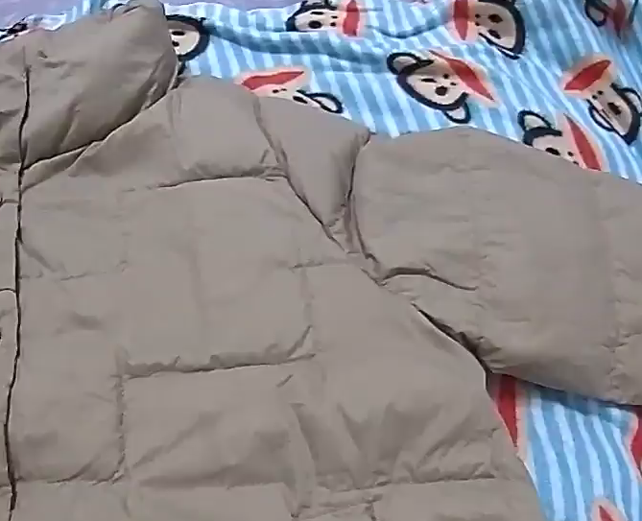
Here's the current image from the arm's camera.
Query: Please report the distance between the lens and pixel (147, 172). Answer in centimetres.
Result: The estimated depth of pixel (147, 172) from the camera is 35.6 centimetres.
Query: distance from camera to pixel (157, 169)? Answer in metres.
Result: The depth of pixel (157, 169) is 0.357 metres.
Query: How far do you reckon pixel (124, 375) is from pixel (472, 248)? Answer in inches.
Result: The Euclidean distance from pixel (124, 375) to pixel (472, 248) measures 8.2 inches.
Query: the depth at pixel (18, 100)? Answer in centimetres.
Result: Along the camera's viewing axis, pixel (18, 100) is 34.4 centimetres out.
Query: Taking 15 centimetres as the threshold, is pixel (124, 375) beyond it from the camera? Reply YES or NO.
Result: YES
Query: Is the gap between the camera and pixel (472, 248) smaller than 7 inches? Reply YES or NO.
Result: NO
